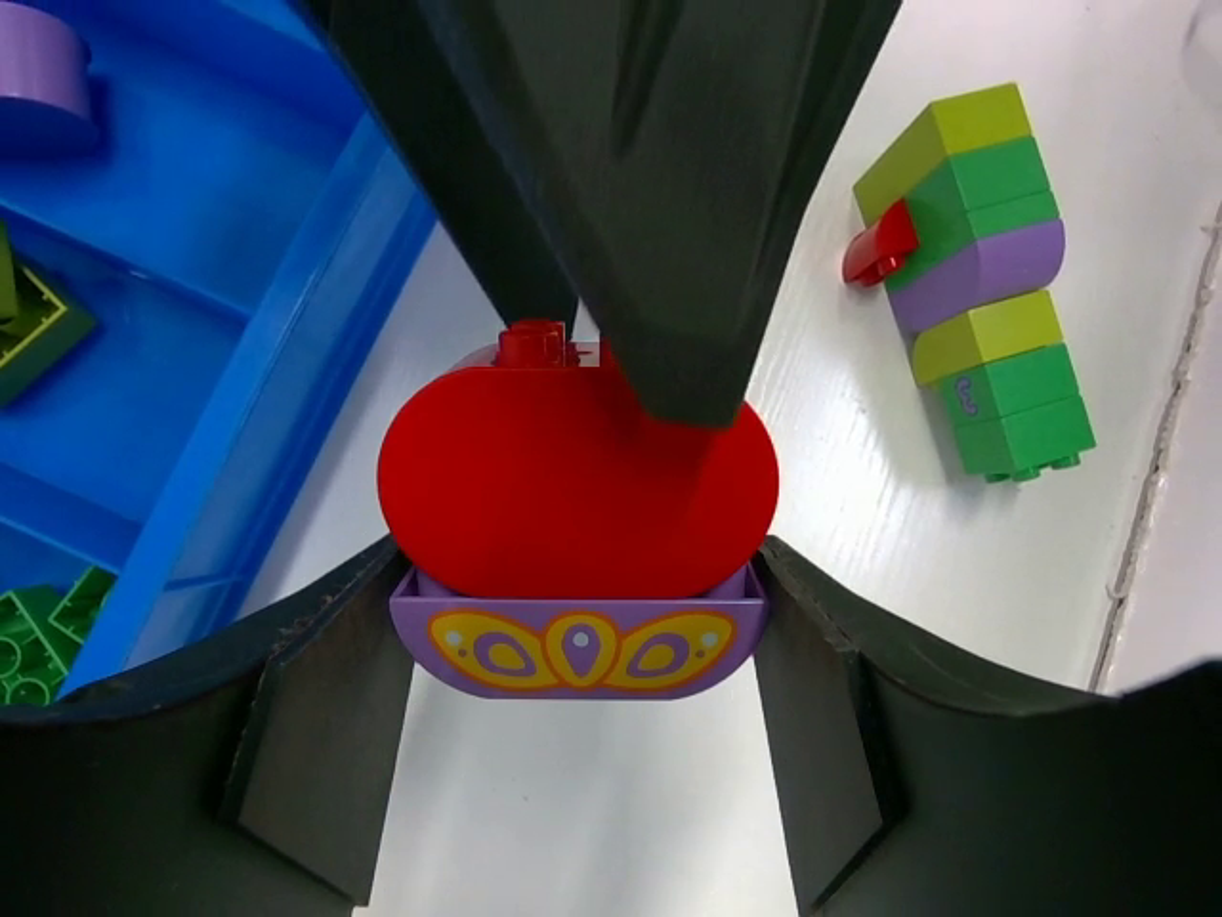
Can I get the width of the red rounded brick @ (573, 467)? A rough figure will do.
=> 38 millimetres
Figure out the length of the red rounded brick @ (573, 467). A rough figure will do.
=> 62 millimetres
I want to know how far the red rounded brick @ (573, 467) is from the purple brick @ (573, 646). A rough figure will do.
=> 31 millimetres
